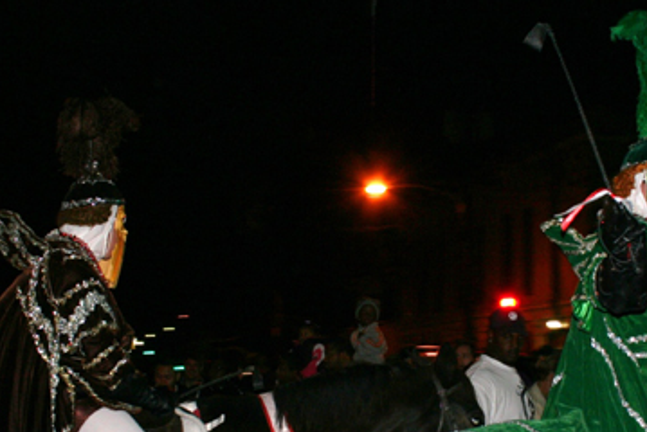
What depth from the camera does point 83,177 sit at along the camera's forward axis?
4.61m

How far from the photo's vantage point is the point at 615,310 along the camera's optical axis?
10.2 ft

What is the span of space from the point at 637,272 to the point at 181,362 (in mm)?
11726

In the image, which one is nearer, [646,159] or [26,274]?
[646,159]

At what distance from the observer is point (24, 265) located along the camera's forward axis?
4.31m

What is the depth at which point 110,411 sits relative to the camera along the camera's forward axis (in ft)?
13.5

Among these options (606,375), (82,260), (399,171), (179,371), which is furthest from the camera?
(399,171)

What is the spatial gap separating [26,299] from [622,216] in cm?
273

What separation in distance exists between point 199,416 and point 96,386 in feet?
2.14

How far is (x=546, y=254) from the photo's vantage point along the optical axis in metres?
26.5

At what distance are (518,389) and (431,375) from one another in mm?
1511

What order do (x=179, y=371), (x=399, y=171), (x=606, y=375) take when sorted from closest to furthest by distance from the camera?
(x=606, y=375) → (x=179, y=371) → (x=399, y=171)

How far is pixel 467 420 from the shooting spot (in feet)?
15.0

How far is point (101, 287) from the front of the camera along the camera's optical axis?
13.5ft

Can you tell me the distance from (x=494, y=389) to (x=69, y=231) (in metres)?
3.08

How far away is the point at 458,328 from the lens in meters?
31.8

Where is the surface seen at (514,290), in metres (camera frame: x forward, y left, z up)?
(28.11, -6.39, -2.50)

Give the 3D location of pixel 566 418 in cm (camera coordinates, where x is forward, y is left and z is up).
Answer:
(337, -99, -83)

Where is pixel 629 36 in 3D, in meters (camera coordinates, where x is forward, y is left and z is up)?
(3.61, -1.30, 0.76)

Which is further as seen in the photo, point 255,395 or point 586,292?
point 255,395

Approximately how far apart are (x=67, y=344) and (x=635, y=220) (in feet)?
8.46

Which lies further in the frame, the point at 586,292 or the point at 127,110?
the point at 127,110

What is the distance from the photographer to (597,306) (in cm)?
329
